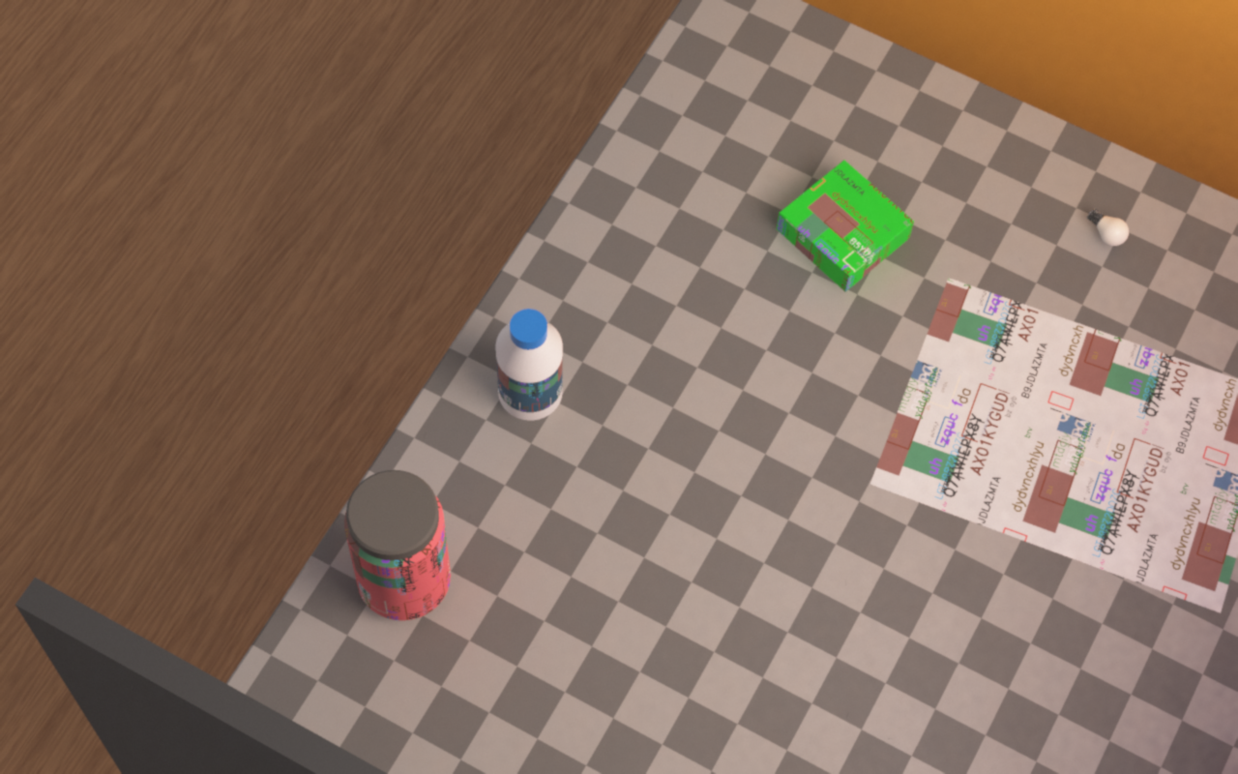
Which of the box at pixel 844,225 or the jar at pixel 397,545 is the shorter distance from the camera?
The jar
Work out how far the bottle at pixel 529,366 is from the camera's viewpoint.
Around 1.7m
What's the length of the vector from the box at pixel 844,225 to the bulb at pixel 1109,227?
Around 0.2m
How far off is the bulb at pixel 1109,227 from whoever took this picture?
Around 1.9m
